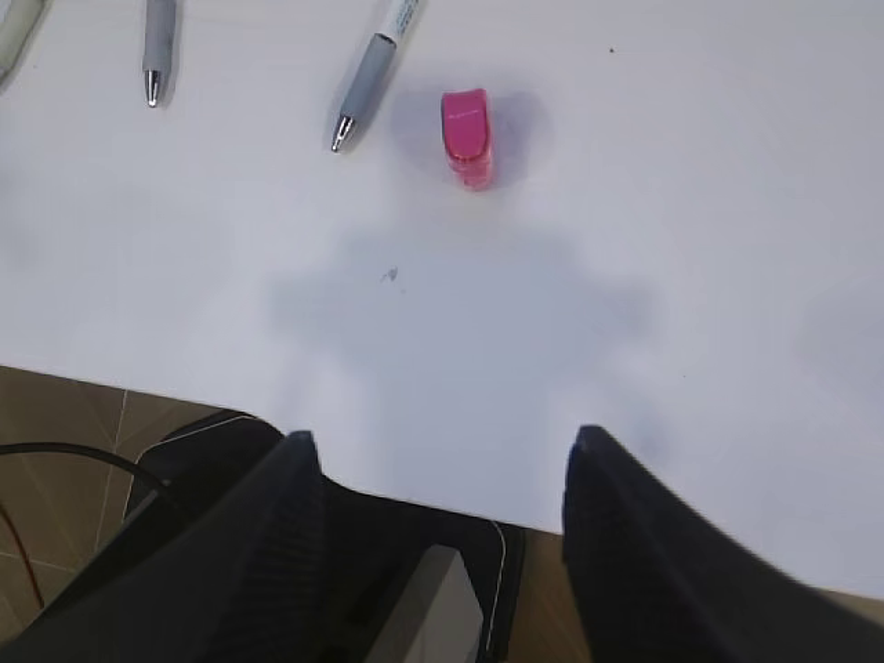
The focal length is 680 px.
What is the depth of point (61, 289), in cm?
32.9
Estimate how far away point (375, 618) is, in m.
0.72
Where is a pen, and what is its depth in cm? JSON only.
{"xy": [366, 83], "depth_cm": 30.7}
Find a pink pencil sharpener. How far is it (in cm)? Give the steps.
Pixel: (464, 109)
Endpoints: (463, 93), (472, 189)
Apparent size = sqrt((472 - 463)**2 + (189 - 93)**2) = 96 px
Real size ~ 4.0 cm
Distance from the camera = focal length * real size / apparent size = 680 * 4.0 / 96 = 28.3 cm
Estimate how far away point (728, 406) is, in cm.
28.1
